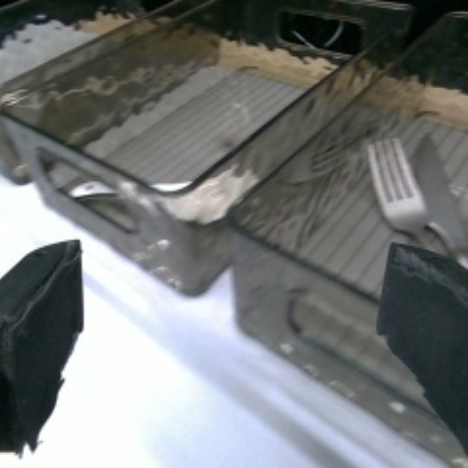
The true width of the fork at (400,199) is 0.025 m.
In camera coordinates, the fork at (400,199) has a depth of 0.258 m.
